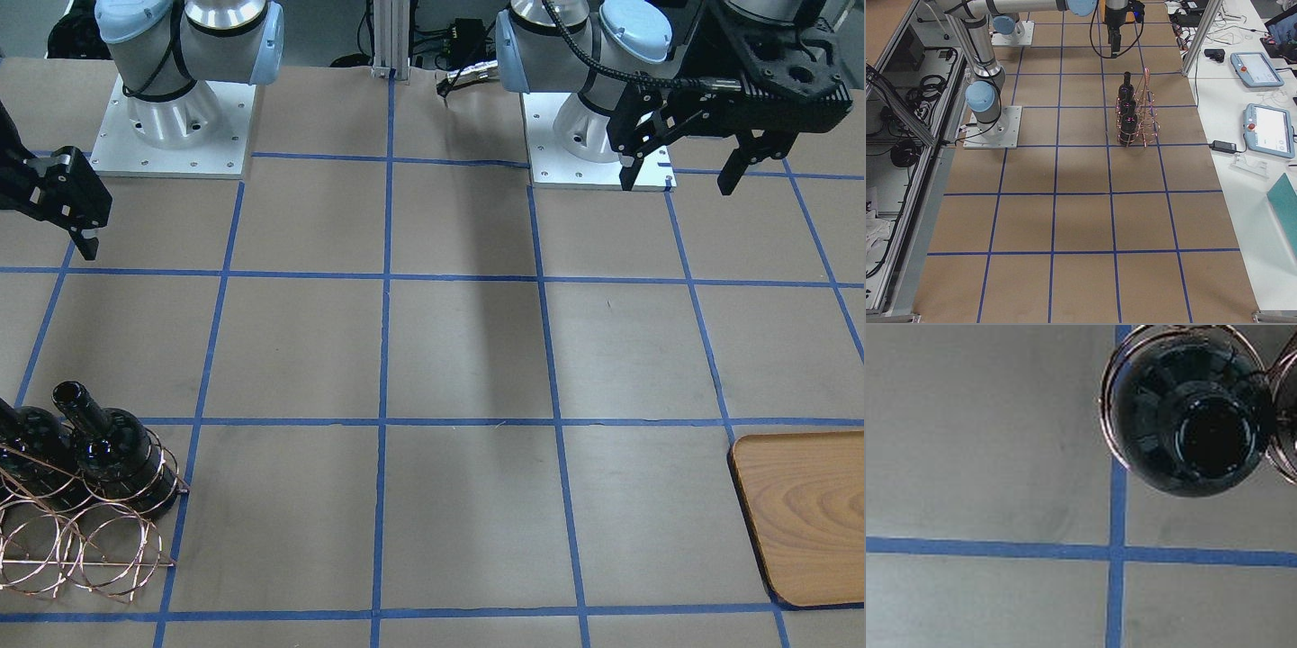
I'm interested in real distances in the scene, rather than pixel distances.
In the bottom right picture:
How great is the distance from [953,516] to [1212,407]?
11.77 inches

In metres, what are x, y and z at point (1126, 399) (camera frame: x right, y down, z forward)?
(0.019, -0.038, 0.331)

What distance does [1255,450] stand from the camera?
0.236 meters

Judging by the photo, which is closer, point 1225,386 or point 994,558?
point 1225,386

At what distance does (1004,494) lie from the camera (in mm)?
500

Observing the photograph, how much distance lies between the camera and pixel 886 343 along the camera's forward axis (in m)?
0.501

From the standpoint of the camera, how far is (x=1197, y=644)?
0.493 m

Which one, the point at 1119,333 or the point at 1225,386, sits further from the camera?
the point at 1119,333

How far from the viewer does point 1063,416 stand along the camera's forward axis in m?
0.493

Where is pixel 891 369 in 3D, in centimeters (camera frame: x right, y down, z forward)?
(-11.8, -7.3, 50.2)

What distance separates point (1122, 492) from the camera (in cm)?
49.3

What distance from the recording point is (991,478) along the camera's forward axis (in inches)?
19.68

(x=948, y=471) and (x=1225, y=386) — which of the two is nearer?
(x=1225, y=386)

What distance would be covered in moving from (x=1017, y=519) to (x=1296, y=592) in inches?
7.44

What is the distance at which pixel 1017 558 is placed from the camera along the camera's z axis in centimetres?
50.2

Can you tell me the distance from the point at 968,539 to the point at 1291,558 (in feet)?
0.693

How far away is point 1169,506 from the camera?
0.490m

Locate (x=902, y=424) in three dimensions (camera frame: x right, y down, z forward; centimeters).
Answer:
(-11.2, -3.9, 50.3)

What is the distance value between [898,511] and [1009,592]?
88 mm

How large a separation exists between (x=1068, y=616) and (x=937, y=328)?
20.0 centimetres

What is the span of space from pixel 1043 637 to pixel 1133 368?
0.230 meters
